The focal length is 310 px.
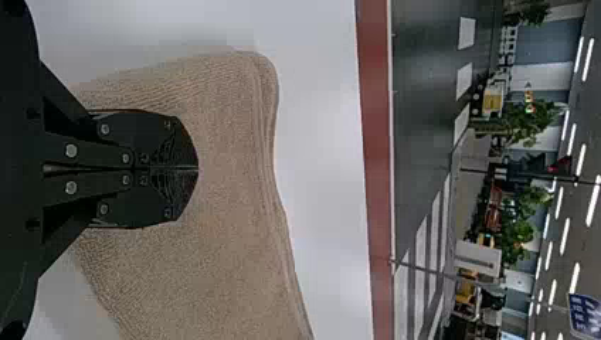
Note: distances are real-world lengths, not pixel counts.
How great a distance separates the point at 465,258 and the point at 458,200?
1.342 meters

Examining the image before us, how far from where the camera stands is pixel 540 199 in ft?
37.956

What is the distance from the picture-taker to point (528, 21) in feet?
38.333

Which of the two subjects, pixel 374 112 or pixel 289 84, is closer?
pixel 289 84

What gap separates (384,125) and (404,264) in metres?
1.538

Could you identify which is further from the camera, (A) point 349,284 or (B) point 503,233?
(B) point 503,233

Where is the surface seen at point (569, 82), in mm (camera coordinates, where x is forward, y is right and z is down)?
(11942, 10547, -3380)

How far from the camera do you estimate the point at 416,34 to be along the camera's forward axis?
3476 mm

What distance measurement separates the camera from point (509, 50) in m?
12.438

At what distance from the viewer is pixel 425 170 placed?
4.598 meters

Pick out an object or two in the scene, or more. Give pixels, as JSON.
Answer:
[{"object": "towel", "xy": [227, 234]}]

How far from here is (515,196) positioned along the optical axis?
39.246 ft

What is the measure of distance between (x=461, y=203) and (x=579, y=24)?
937.7 centimetres

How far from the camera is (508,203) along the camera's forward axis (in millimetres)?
11804

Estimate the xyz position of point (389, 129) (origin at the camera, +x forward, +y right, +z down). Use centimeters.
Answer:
(303.0, 87.3, -38.7)

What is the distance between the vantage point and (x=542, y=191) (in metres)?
11.813

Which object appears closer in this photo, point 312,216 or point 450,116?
point 312,216

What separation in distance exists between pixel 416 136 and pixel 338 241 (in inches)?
147.43
